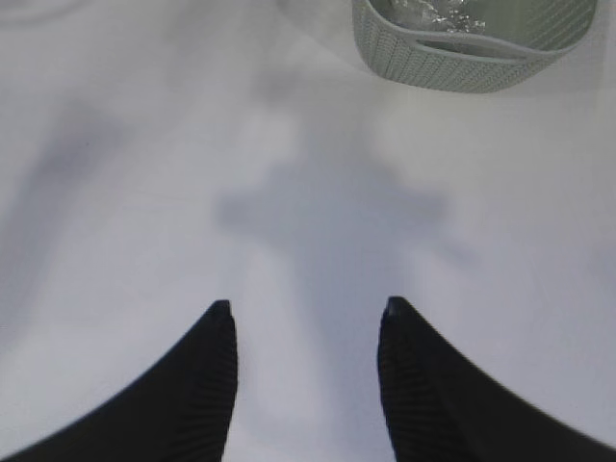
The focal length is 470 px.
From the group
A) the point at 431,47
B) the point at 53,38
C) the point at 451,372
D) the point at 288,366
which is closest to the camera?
the point at 451,372

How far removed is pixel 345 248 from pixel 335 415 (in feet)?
0.380

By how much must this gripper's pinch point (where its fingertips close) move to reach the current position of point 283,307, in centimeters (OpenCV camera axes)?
(-1.8, 4.3, 22.1)

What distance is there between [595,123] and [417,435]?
36.4 cm

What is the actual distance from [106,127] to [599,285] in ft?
1.267

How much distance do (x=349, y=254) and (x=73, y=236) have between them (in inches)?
8.01

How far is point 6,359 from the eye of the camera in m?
0.332

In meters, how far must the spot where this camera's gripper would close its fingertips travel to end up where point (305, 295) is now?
0.225

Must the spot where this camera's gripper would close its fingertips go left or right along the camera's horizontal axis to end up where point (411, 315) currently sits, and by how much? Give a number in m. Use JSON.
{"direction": "right", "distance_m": 0.024}

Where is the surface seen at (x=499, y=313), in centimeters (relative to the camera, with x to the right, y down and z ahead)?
(13.6, 7.2, 34.3)

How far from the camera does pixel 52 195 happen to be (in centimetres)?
35.4

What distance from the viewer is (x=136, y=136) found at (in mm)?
364

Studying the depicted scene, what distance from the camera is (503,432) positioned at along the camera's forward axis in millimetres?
65

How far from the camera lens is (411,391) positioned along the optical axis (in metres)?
0.092

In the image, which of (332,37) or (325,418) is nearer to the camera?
(325,418)

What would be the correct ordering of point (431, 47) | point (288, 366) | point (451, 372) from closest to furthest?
point (451, 372) → point (431, 47) → point (288, 366)

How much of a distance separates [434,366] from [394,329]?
0.017 metres

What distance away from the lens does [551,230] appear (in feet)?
1.164

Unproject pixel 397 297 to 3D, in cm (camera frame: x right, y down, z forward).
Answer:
(6.4, 6.2, 34.4)

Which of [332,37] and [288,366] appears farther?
[332,37]

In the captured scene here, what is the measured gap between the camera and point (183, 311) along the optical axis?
34.0 cm

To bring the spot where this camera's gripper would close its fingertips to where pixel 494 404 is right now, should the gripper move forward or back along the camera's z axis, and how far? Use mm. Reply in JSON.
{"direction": "back", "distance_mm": 48}

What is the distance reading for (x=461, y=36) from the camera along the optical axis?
0.274 meters

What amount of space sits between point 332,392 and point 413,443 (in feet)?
0.832

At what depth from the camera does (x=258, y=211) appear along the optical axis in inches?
13.95

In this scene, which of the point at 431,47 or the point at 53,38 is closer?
the point at 431,47

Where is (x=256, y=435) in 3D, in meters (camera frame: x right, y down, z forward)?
(-0.037, 0.152, 0.326)
